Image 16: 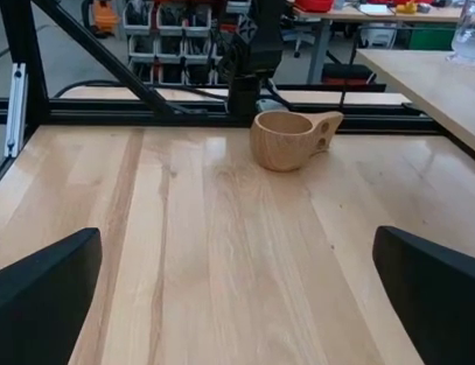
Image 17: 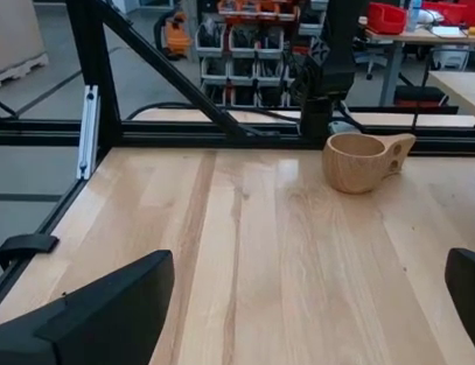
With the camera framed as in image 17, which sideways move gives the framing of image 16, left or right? right
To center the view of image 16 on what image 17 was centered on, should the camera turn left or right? left
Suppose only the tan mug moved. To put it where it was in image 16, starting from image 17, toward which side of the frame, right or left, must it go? left
